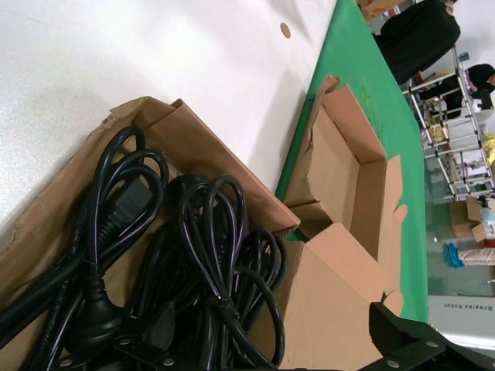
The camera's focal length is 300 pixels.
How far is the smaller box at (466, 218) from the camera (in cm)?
471.9
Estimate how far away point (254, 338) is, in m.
0.265
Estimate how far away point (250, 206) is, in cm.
30.3
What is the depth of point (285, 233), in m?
0.327
